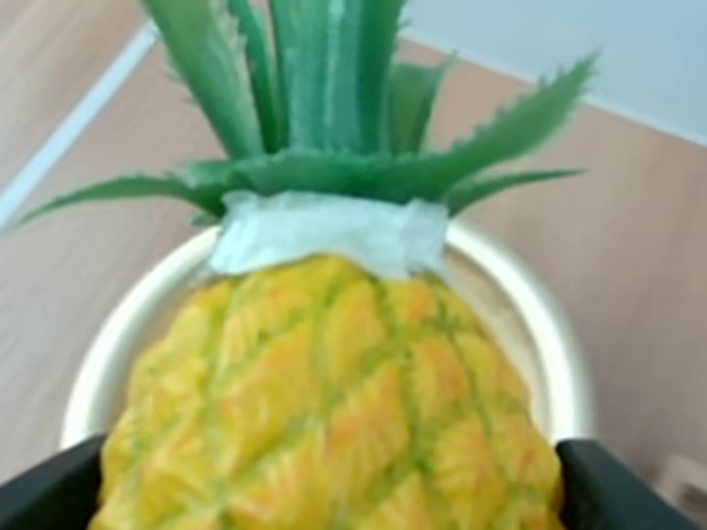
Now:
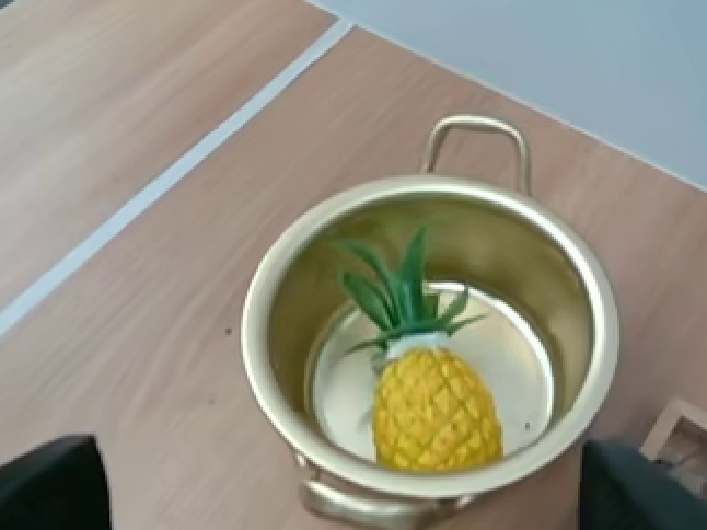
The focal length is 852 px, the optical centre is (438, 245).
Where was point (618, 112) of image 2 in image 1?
[559, 49]
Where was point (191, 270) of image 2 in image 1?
[33, 344]
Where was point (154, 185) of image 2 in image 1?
out of view
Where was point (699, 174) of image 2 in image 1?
[674, 116]
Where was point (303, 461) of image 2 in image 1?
out of view
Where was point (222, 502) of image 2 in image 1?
out of view
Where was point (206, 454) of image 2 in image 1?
out of view
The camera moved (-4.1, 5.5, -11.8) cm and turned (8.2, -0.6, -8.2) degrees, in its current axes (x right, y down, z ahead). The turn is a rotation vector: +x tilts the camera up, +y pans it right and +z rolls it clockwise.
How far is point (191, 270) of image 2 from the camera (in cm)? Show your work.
In image 1: (33, 344)
Lens distortion: small
Without the rotation = (33, 344) rotated by (-8.2, 0.6, 8.2) degrees = (16, 409)
Shift in x = 16 - 191 = -175 px
Pixels from centre = 16 - 438 = -422 px
Depth = (focal length × move right - pixels from centre × move ahead) / shift = (852 × (-4.1) - (-422) × (-11.8)) / (-175) = (-3493.2 - 4979.6) / (-175) = -8472.8 / (-175) = 48.4 cm
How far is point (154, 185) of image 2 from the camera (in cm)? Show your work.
In image 1: out of view, so can't triangulate
Depth by eye ≈ 51.8 cm
